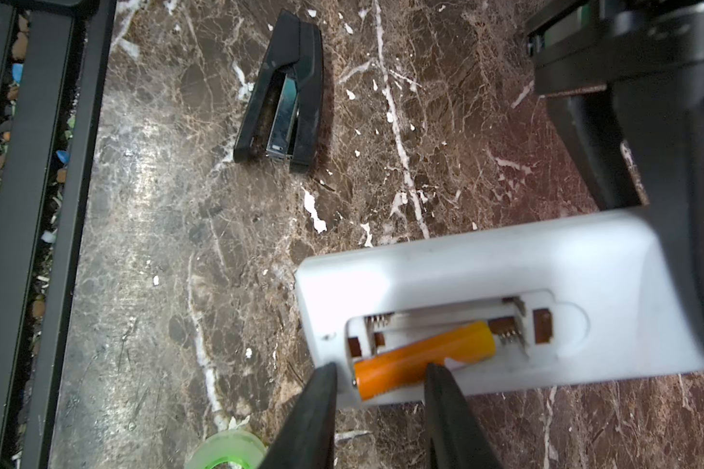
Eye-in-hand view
With only the camera's flash lighting them and equally reflective surfaces, which should I tell someone will look dimmer, the white remote control located at [470, 265] or the black frame rail located at [44, 200]?

the black frame rail

Slicing the image top to bottom at a point between the black frame rail located at [44, 200] and the white remote control located at [470, 265], would the black frame rail located at [44, 200] be in the left or right half?

left

Which of the white remote control located at [470, 265] or the black frame rail located at [44, 200] could the wrist camera touch with a shorter straight move?

the white remote control

If a person has spotted the white remote control located at [470, 265], is looking rightward in the picture the right advice for finding the black frame rail located at [44, 200]?

no

